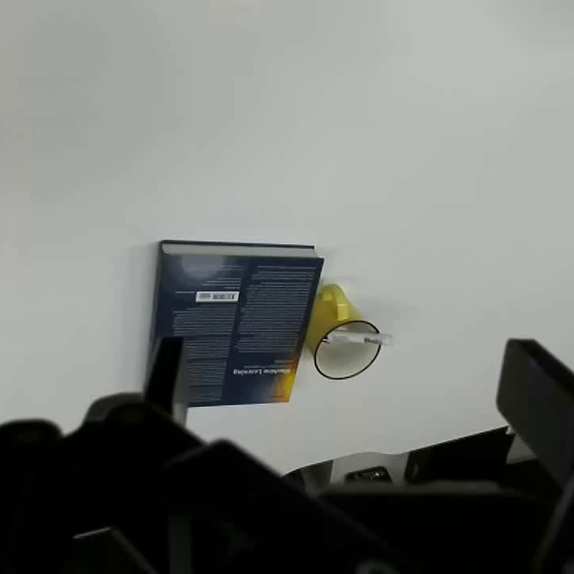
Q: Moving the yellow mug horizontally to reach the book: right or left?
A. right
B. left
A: B
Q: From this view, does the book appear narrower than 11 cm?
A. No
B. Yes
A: A
